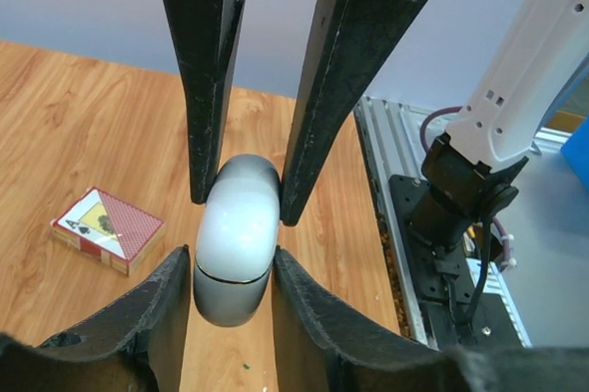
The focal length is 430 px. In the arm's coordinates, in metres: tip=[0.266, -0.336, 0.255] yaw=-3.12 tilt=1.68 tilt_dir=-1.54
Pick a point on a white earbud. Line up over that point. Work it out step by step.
White earbud: at (241, 220)
Going straight down, the gripper lands at: (231, 255)
Offset right in the image: about -0.002 m
Offset up in the image: about -0.013 m (measured parallel to the ground, though from here the point appears above the landing spot)
Image right, in the arm's axes = (cos(yaw), sin(yaw)) = (cos(-3.12), sin(-3.12)) = (-1.000, -0.022)
Image up, in the arm's axes = (-sin(yaw), cos(yaw)) = (0.022, -1.000)
Move = offset right * image right + offset up * image up = -0.002 * (-1.000, -0.022) + (-0.013) * (0.022, -1.000) = (0.002, 0.013) m
Target = tip + move = (0.266, -0.336) + (0.002, 0.013) = (0.268, -0.323) m
Distance to move = sqrt(0.002^2 + 0.013^2) = 0.013 m
Lined up already (within 0.02 m)? 0.013 < 0.02, so yes
